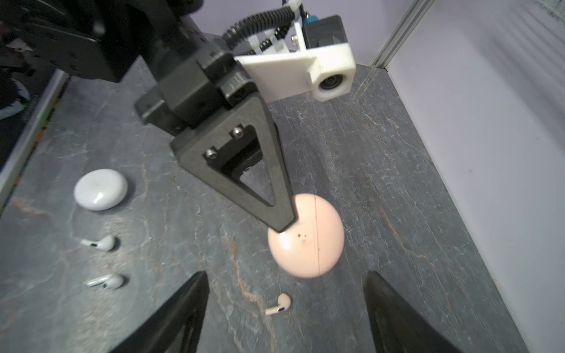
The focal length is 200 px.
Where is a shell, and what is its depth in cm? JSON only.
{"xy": [316, 232], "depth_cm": 12.5}
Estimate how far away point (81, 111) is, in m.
0.29
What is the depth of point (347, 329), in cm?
25.8
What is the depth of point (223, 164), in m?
0.12
